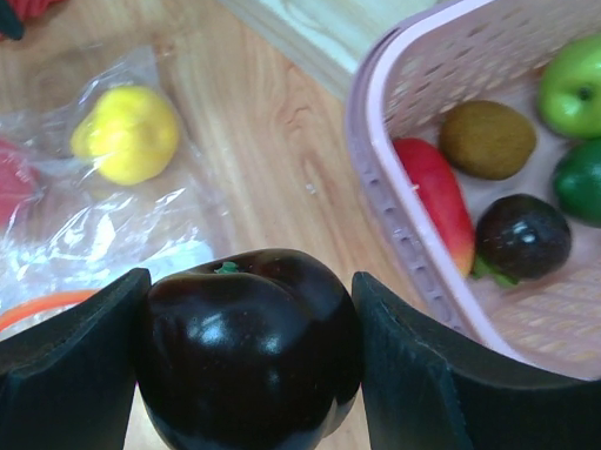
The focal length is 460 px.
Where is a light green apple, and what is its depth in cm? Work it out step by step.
Position in the image: (593, 84)
Opposite edges: (594, 35), (594, 138)
Size in pixels = 138 - 35 = 103 px
Real size ≈ 7.4 cm
Depth = focal length · real size / size in pixels = 460 · 7.4 / 103 = 33.0 cm
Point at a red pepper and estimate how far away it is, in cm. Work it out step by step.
Position in the image: (438, 197)
Opposite edges: (410, 138), (473, 254)
Size in pixels = √((473 - 410)² + (254 - 138)²) = 132 px
Real size ≈ 9.8 cm
Depth = focal length · real size / size in pixels = 460 · 9.8 / 132 = 34.2 cm
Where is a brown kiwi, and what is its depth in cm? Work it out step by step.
Position in the image: (487, 139)
Opposite edges: (445, 116), (526, 162)
Size in pixels = √((526 - 445)² + (162 - 116)²) = 93 px
Real size ≈ 6.9 cm
Depth = focal length · real size / size in pixels = 460 · 6.9 / 93 = 34.1 cm
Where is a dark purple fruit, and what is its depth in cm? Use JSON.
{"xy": [248, 358], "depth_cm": 10.5}
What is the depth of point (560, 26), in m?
0.31
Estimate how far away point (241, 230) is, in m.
0.38
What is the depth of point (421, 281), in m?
0.21
